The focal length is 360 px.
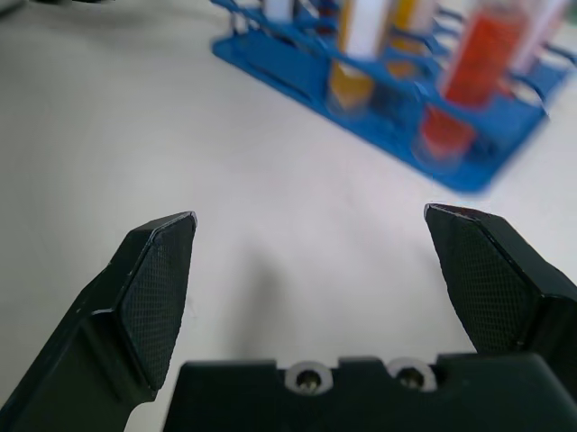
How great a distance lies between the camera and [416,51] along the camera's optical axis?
0.768 feet

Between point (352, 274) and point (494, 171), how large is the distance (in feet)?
0.402

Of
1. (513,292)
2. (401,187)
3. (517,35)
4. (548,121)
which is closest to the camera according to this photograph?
(513,292)

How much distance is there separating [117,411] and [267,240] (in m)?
0.113

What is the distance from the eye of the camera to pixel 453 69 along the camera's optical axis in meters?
0.177

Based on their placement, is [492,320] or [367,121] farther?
[367,121]

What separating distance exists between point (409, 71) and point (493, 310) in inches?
7.03

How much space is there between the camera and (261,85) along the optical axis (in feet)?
0.891

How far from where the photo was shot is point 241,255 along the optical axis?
0.166 metres

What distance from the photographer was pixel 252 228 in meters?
0.177

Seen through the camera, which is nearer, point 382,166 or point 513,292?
point 513,292

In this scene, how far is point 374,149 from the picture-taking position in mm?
230

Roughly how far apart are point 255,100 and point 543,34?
180 millimetres

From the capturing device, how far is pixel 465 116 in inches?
7.11

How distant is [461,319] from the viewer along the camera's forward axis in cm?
8.6

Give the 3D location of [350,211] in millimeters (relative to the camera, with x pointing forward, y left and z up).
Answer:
(190, -35, 2)

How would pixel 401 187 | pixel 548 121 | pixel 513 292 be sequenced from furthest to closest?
pixel 548 121 > pixel 401 187 > pixel 513 292

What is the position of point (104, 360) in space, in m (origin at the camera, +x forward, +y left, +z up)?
(0.060, 0.031, -0.025)

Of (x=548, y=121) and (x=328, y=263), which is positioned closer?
(x=328, y=263)

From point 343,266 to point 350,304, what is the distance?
19 millimetres

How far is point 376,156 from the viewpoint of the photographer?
22.6 cm

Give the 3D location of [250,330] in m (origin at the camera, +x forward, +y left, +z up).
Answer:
(0.142, 0.014, -0.046)

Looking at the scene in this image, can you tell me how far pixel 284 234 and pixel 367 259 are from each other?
42mm
